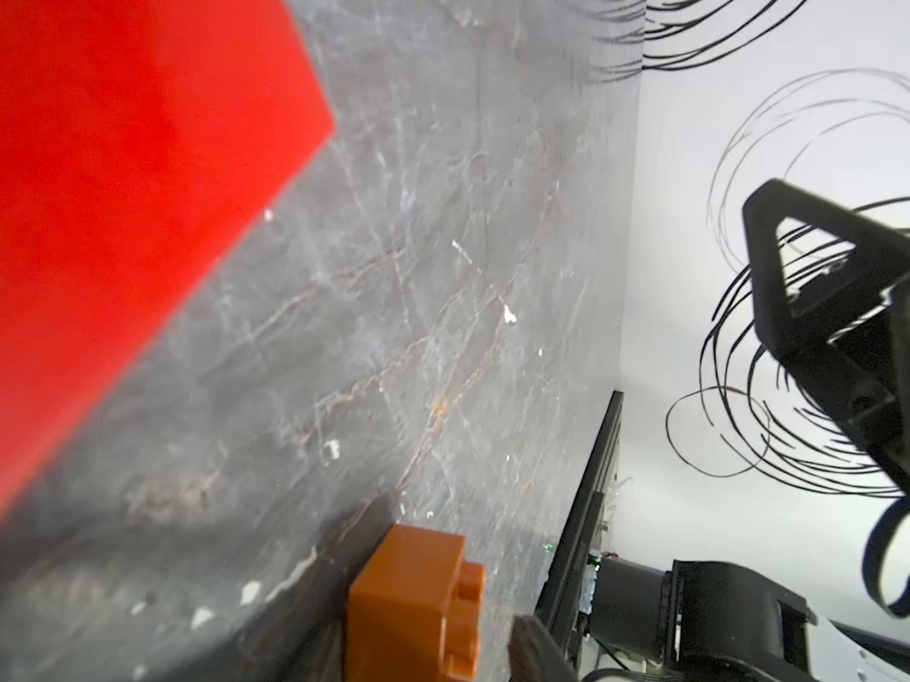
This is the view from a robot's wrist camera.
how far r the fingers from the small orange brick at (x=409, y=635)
Close to 1.3 cm.
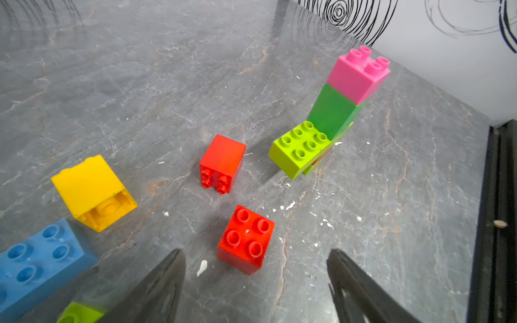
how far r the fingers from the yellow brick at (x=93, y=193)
Close to 12.4 cm.
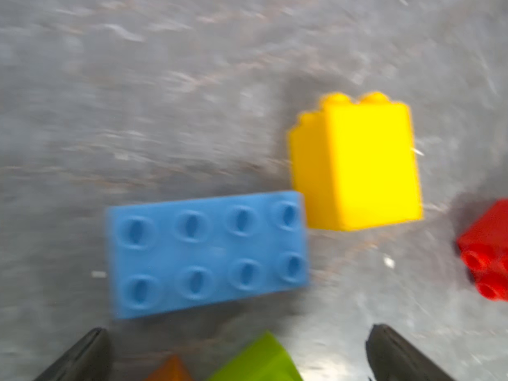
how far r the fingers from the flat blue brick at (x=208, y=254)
Close to 3.5 cm.
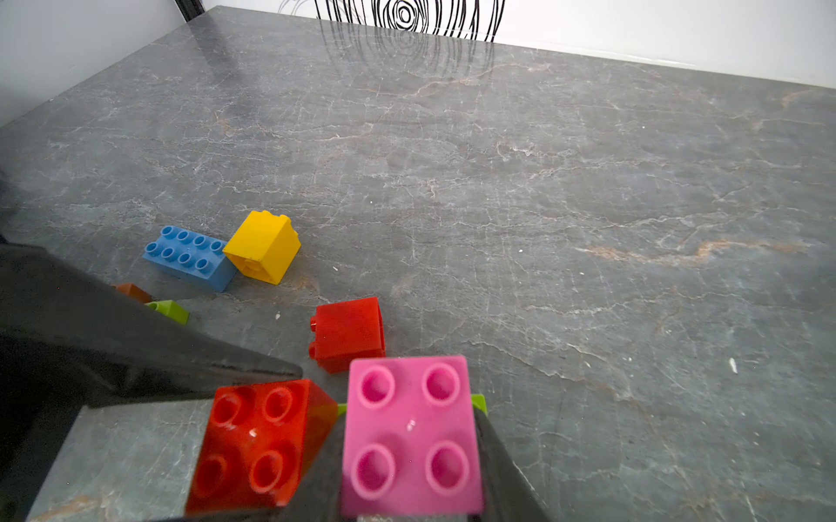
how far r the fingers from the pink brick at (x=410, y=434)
Close to 2.9 cm.
